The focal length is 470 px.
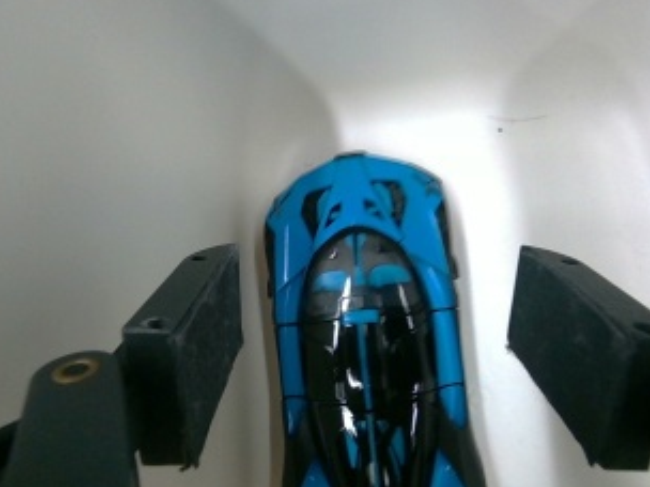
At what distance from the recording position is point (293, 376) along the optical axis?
16.2 centimetres

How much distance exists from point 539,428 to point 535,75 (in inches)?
5.66

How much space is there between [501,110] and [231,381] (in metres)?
0.161

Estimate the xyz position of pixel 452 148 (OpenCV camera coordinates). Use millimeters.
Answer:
(54, -41, 197)

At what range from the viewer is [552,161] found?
189 mm

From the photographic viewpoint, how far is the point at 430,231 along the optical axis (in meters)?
0.163

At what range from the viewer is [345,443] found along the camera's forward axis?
150 millimetres

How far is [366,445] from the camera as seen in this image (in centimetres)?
14.8

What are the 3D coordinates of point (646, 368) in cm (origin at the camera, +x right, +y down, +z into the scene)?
(4.7, 1.8, 6.6)

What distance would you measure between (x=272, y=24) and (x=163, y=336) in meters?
0.187

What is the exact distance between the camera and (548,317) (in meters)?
0.088

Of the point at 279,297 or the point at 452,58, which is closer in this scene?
the point at 279,297

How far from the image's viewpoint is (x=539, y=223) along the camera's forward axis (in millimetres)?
186

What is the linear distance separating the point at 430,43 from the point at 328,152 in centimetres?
6.7

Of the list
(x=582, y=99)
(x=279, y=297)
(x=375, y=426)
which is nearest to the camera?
(x=375, y=426)

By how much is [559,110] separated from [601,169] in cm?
3.0

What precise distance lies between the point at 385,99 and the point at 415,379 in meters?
0.121

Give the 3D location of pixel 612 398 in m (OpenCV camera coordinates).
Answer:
(0.044, 0.024, 0.070)

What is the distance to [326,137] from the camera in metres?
0.207

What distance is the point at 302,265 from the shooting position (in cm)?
16.8

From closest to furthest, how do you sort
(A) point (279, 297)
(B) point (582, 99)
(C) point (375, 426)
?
(C) point (375, 426) → (A) point (279, 297) → (B) point (582, 99)

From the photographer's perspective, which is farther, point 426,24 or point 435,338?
point 426,24

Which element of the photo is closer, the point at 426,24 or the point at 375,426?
the point at 375,426
